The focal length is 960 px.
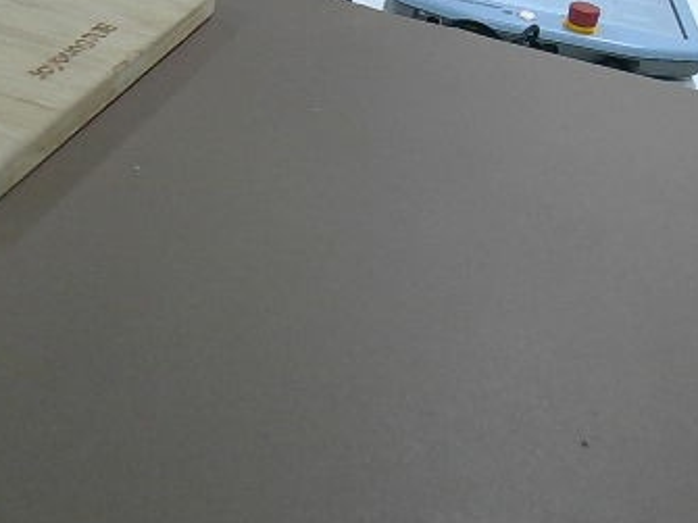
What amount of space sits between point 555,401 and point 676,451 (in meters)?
0.044

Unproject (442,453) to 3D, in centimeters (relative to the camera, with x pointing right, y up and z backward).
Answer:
(3.0, -6.1, -31.0)

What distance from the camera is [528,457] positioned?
31.3 centimetres

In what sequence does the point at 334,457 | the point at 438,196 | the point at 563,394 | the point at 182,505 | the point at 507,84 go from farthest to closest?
the point at 507,84, the point at 438,196, the point at 563,394, the point at 334,457, the point at 182,505

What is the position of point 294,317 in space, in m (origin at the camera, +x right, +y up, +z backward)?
(-0.019, -0.020, -0.354)

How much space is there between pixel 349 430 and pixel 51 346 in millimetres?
101

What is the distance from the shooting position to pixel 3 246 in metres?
0.363

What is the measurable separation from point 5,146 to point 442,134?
0.209 metres

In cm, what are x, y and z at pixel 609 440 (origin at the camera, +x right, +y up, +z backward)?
(8.9, -6.1, -32.5)

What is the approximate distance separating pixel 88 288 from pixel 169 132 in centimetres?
12.0

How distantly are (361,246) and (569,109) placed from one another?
20.2 centimetres

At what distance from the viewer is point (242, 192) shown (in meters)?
0.416

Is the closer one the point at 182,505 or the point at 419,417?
the point at 182,505

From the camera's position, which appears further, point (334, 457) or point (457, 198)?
point (457, 198)

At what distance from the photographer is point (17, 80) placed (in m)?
0.429

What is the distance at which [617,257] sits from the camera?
16.49 inches

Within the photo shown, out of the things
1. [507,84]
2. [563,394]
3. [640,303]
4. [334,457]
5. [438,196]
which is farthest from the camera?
[507,84]

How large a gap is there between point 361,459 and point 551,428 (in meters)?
0.069

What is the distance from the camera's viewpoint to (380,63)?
546mm

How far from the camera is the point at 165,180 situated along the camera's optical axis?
16.37 inches

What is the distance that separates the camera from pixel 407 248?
15.77 inches

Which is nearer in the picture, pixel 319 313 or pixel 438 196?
pixel 319 313

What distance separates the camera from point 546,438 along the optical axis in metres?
0.321
